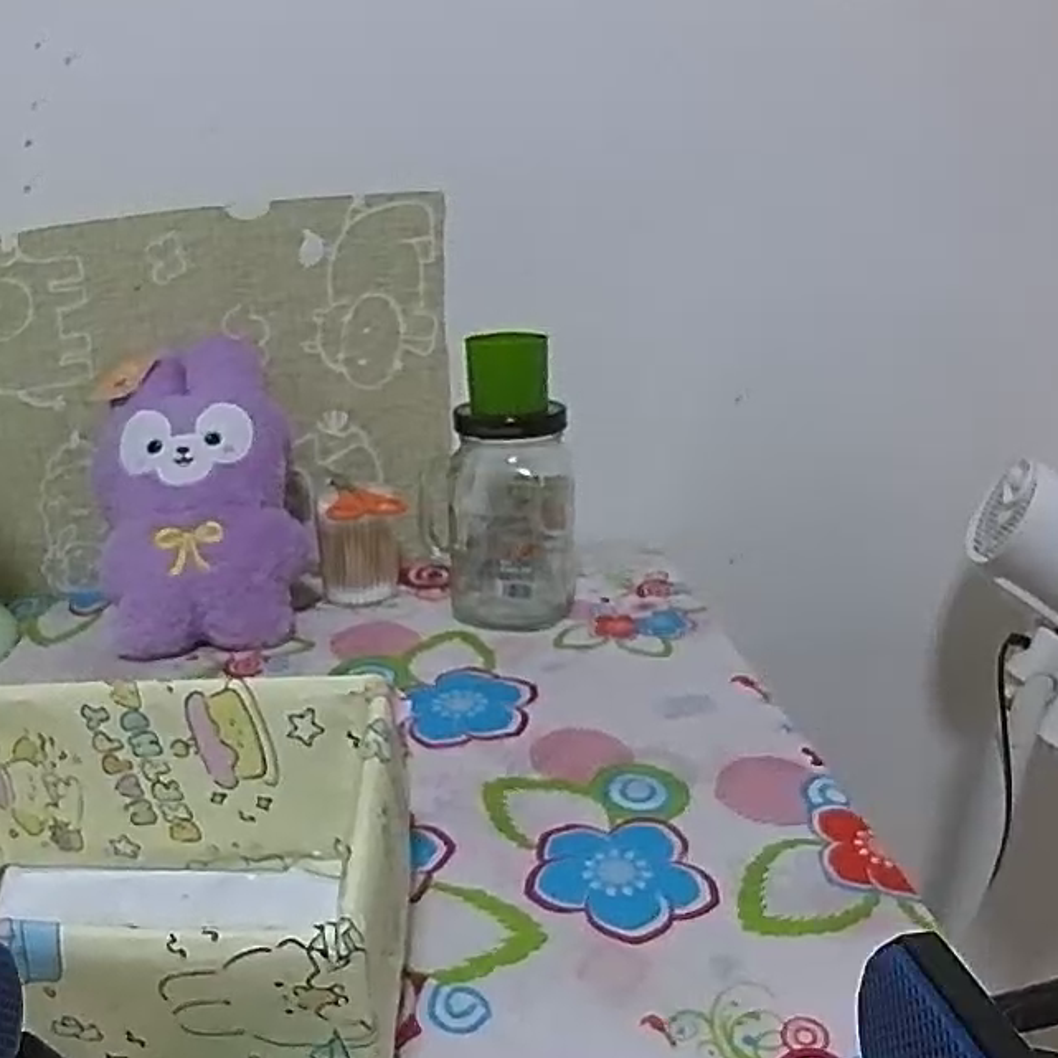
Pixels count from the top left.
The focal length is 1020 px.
Is the purple plush under 0.06 metres across? Yes or no? -> no
Tell me: right or left, which way does the purple plush have to move to be centred across the width of the photo? -> right
